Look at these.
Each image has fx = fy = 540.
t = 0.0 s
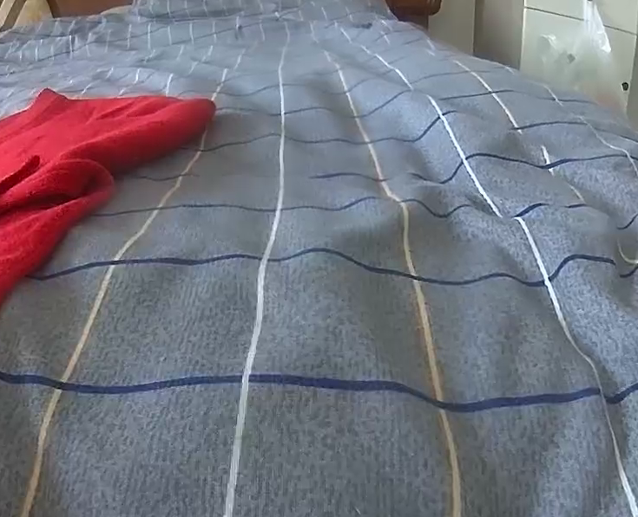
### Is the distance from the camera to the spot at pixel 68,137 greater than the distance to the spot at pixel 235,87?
nope

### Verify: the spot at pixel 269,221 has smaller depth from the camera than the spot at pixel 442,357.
nope

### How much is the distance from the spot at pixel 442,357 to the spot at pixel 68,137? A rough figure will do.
26 centimetres

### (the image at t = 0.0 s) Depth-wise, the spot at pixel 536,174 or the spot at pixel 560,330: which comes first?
the spot at pixel 560,330

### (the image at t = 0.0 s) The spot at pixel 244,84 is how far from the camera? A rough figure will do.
40 centimetres

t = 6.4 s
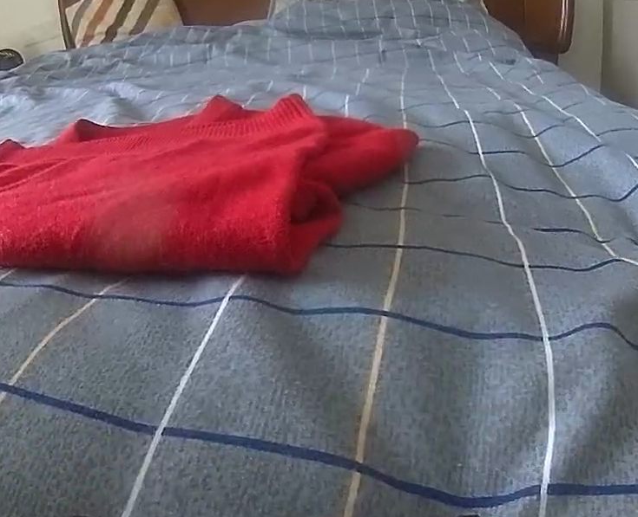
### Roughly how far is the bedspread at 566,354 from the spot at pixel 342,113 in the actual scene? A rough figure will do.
31 centimetres

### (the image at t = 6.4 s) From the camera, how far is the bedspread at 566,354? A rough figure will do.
13 centimetres

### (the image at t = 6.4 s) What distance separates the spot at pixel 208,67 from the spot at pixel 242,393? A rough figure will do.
101 centimetres

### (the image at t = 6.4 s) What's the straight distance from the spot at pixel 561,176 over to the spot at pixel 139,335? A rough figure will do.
26 centimetres

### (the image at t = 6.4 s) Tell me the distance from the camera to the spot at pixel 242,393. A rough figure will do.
12 centimetres

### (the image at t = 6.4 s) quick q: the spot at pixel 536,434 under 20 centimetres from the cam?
yep

